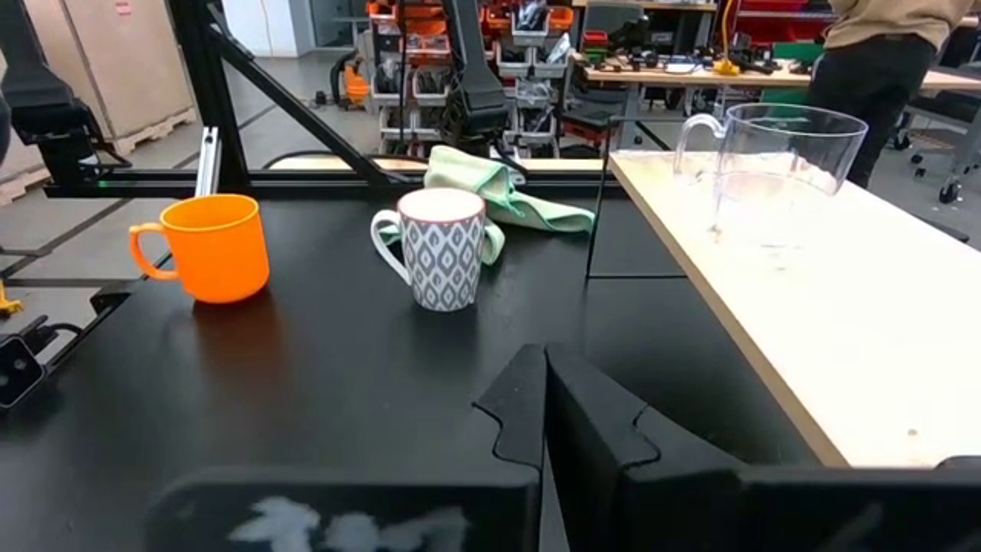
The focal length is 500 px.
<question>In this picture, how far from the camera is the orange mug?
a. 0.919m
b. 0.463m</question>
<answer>b</answer>
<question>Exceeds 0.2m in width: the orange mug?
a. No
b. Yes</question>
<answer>a</answer>
